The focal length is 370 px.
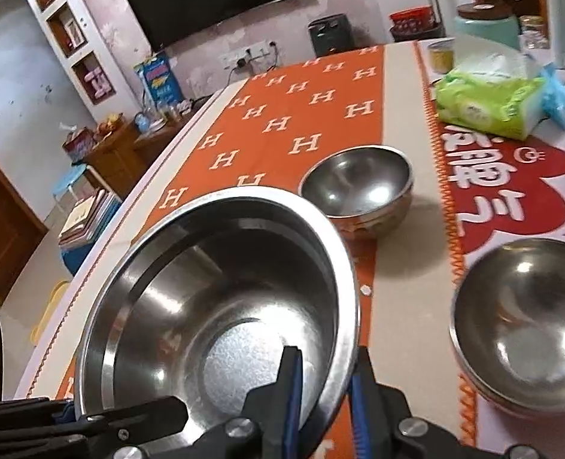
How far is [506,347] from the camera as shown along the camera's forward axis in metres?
0.197

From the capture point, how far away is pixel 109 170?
7.764 ft

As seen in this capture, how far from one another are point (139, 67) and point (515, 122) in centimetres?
253.2

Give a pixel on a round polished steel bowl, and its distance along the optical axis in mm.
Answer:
[543, 321], 190 mm

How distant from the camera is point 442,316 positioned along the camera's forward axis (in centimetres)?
26.1

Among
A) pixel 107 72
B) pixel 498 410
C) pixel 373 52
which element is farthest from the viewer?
pixel 107 72

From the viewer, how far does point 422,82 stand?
0.572m

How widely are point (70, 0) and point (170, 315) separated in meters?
2.811

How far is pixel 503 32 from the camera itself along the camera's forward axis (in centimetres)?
40.1

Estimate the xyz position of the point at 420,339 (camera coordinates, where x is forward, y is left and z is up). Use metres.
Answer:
(0.256, -0.104, -0.083)

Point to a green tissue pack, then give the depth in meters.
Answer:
(492,101), 0.378 meters

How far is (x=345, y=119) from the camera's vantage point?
0.557 meters

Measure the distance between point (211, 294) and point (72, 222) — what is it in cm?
132.0

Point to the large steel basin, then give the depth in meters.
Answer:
[226, 292], 0.194 meters

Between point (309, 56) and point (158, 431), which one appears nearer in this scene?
point (158, 431)

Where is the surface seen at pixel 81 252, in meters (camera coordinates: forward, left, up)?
(1.284, 0.792, -0.072)

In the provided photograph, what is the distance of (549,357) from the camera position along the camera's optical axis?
17.5cm

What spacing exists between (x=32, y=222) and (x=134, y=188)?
3.105 meters

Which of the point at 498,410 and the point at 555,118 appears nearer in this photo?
the point at 498,410

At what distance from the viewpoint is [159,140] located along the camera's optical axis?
2.295 meters
